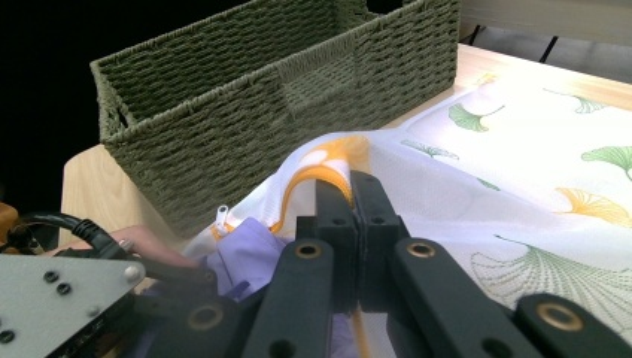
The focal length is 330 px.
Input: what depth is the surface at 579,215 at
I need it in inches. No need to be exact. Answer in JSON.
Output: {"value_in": 10}
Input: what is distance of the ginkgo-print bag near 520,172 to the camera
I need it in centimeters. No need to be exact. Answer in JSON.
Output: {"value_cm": 29}
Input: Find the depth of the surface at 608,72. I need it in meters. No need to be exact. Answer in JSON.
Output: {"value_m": 1.21}
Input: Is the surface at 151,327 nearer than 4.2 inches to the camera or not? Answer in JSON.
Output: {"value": false}
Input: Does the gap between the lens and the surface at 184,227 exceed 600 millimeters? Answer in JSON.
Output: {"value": false}
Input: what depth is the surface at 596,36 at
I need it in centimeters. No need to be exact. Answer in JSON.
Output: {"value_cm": 103}
